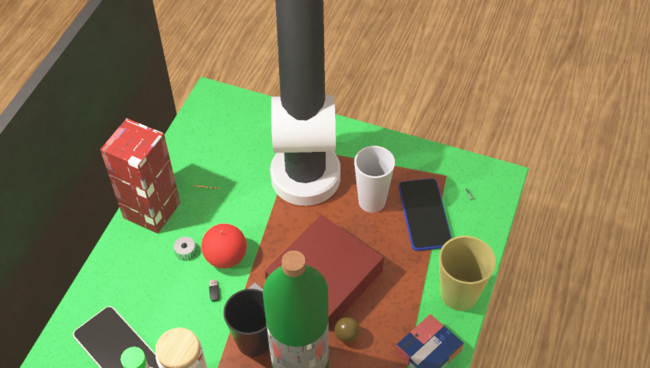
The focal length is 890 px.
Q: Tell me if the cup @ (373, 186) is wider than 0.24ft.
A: Nope
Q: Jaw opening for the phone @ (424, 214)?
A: 0.2ft
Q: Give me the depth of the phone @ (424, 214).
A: 5.1ft
